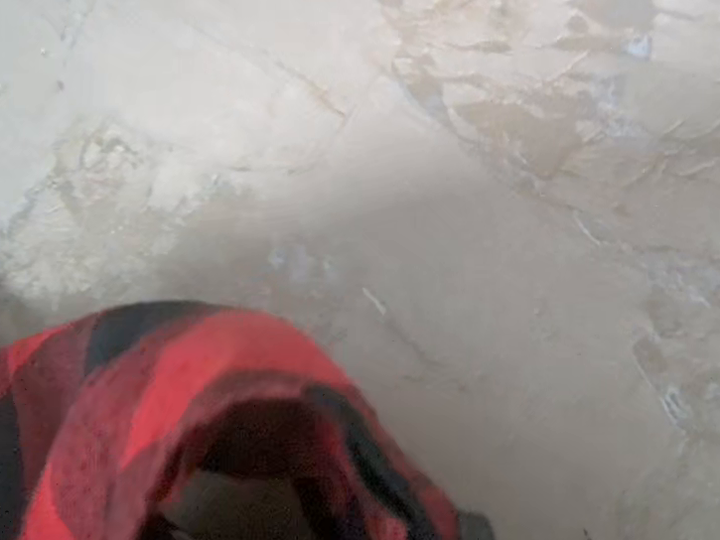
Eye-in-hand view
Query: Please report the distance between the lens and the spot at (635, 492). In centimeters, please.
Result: Approx. 17.4 cm.
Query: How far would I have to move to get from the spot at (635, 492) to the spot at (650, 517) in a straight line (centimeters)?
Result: Approx. 0.6 cm.
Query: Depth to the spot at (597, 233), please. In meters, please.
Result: Approx. 0.191 m.
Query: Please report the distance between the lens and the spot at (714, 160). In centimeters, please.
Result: Approx. 18.3 cm.
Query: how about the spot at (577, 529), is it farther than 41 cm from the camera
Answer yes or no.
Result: No.
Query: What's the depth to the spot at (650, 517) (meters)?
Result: Approx. 0.172 m.
